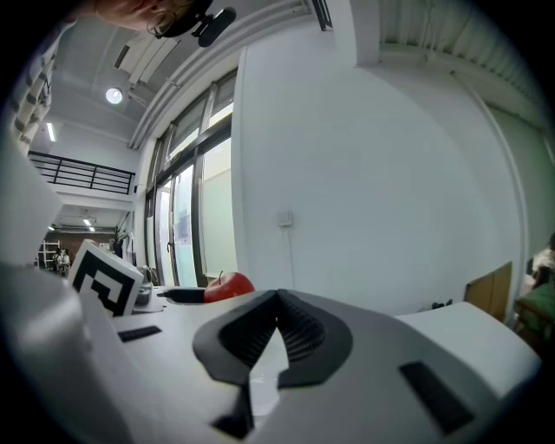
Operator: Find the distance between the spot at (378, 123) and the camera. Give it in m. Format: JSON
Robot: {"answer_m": 0.53}
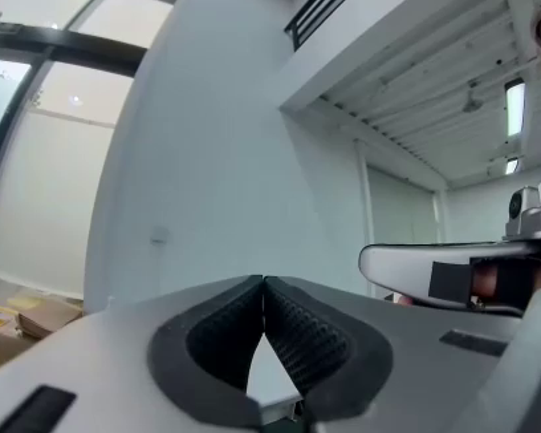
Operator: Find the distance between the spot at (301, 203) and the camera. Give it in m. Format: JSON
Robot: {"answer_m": 1.60}
